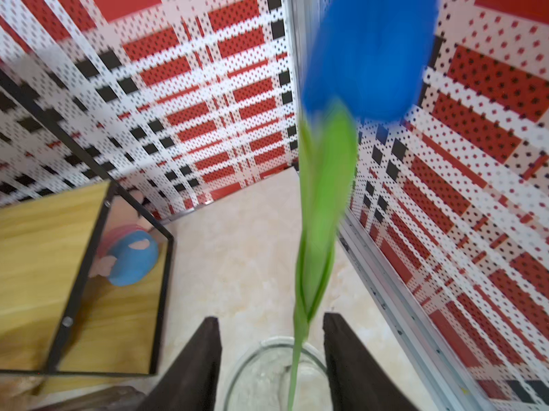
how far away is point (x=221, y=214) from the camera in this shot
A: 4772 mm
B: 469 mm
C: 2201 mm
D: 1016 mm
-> B
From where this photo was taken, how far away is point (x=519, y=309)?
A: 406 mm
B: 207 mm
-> B
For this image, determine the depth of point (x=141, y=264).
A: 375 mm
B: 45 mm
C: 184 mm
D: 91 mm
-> A
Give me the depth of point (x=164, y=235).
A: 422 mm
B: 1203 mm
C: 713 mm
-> A
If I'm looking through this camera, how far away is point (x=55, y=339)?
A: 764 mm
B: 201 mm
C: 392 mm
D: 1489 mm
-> B
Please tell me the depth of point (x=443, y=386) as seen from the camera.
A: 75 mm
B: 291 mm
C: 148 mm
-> B
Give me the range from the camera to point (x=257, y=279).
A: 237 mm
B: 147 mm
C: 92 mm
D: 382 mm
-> D
